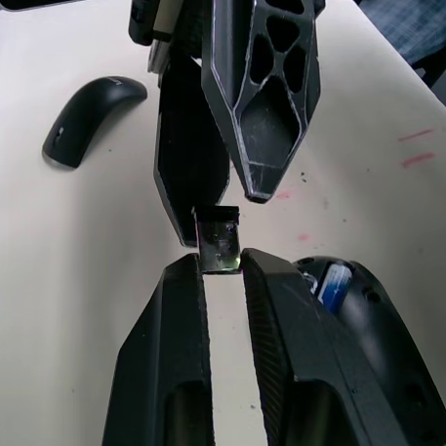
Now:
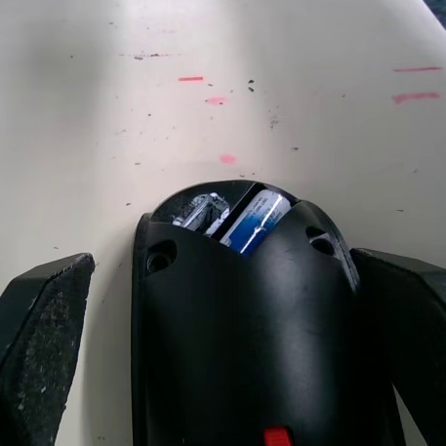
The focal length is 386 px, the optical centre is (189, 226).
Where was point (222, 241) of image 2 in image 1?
[319, 300]
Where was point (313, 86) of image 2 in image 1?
[345, 168]
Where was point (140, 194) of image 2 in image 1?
hidden
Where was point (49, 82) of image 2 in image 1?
hidden
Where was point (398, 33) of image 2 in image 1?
[397, 104]
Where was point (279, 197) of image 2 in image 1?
[343, 268]
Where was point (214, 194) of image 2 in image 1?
[305, 273]
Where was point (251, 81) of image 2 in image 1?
[302, 174]
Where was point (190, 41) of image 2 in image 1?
hidden
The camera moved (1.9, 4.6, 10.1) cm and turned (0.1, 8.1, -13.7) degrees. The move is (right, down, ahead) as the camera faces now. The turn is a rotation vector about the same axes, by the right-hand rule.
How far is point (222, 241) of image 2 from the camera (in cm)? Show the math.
Match in image 1: (319, 300)
Lens distortion: small
With the camera's turn undone = (319, 300) rotated by (-0.1, -8.1, 13.7) degrees = (241, 320)
Parallax in y = 320 - 241 = 79 px
Pixels from centre = 320 - 226 = 94 px
Depth = (focal length * move down - pixels from centre * move ahead) / parallax = (386 * 4.6 - 94 * 10.1) / 79 = (1775.6 - 949.4) / 79 = 826.2 / 79 = 10.5 cm
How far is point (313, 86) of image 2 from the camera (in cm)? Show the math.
Match in image 1: (345, 168)
Lens distortion: small
With the camera's turn undone = (345, 168) rotated by (-0.1, -8.1, 13.7) degrees = (294, 202)
Parallax in y = 202 - 86 = 116 px
Pixels from centre = 202 - 226 = -24 px
Depth = (focal length * move down - pixels from centre * move ahead) / parallax = (386 * 4.6 - (-24) * 10.1) / 116 = (1775.6 - (-242.4)) / 116 = 2018 / 116 = 17.4 cm
